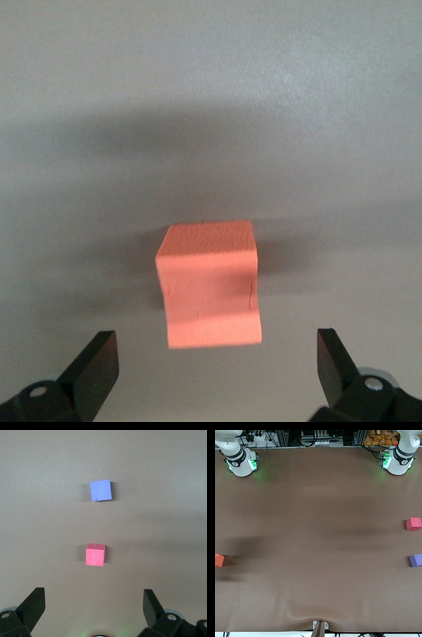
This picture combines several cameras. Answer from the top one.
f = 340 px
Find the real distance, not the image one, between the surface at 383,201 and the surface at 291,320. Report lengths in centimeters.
Approximately 12 centimetres.
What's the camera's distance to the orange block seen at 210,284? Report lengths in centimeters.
Approximately 21 centimetres.
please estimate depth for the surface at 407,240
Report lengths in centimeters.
Approximately 25 centimetres.
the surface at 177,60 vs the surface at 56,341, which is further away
The surface at 56,341.
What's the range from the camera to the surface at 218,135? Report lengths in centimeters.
Approximately 24 centimetres.
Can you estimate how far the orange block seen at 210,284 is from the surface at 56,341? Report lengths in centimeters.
Approximately 16 centimetres.
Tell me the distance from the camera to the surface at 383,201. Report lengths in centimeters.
Approximately 24 centimetres.
